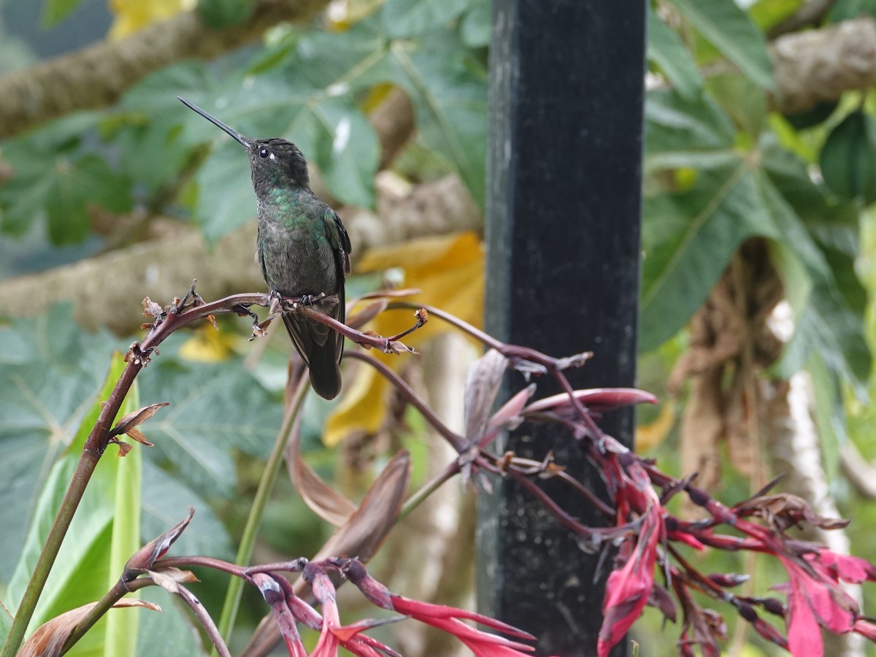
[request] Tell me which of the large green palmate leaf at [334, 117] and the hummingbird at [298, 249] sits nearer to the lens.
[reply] The hummingbird.
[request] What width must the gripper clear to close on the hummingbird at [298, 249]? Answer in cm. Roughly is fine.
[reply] 4 centimeters.
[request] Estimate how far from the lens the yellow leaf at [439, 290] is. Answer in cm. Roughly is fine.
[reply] 88 centimeters.
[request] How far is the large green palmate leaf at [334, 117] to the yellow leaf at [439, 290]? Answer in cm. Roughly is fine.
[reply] 17 centimeters.
